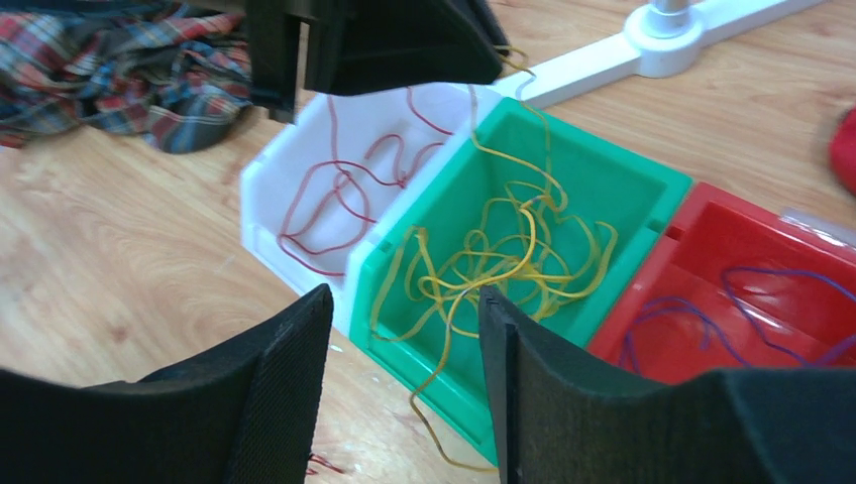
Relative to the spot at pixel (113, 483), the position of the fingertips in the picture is higher.
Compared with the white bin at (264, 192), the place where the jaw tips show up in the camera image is lower.
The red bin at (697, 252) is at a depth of 10.0 inches.
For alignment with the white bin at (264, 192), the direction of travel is left.
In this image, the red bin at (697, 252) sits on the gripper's right.
